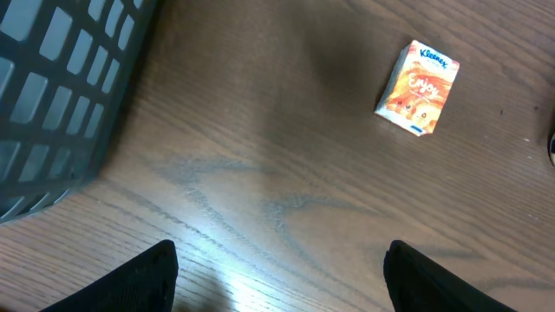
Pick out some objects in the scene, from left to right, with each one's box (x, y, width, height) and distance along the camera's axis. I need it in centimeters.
dark plastic basket: [0, 0, 156, 223], 15.9 cm
orange tissue pack: [375, 41, 85, 95], 24.8 cm

